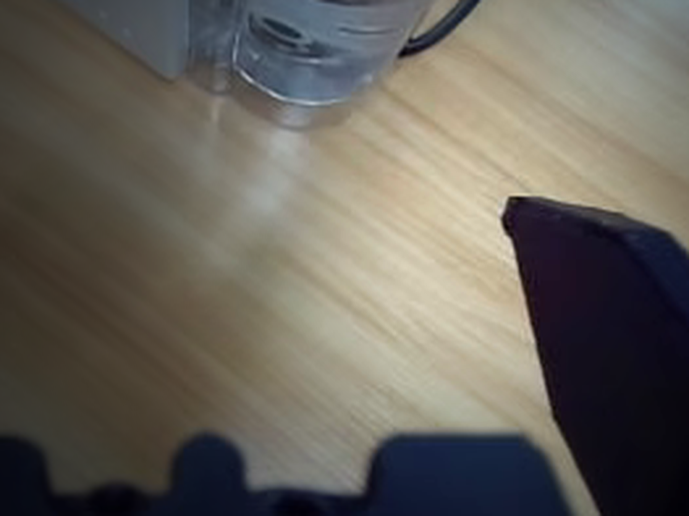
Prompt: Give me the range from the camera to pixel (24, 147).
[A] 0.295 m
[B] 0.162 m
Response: A

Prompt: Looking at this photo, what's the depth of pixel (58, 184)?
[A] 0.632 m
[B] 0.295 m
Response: B

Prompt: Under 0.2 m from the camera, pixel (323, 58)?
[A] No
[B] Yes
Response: A

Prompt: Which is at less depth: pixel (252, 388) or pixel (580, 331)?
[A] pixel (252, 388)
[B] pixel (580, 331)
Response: B

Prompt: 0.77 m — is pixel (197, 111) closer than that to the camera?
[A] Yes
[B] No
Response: A

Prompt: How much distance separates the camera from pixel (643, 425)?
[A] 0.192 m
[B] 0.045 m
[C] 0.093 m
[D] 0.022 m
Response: C

